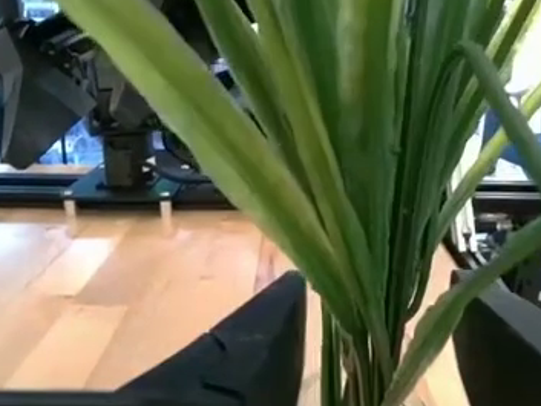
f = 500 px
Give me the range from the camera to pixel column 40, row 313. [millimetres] Roughly 402 millimetres
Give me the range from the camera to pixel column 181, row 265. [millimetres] Roughly 475 millimetres
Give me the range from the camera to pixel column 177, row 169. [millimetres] Roughly 640 millimetres
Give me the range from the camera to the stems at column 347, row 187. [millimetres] Roughly 95 millimetres
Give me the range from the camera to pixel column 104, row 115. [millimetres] Roughly 553 millimetres
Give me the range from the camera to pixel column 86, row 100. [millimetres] Roughly 314 millimetres
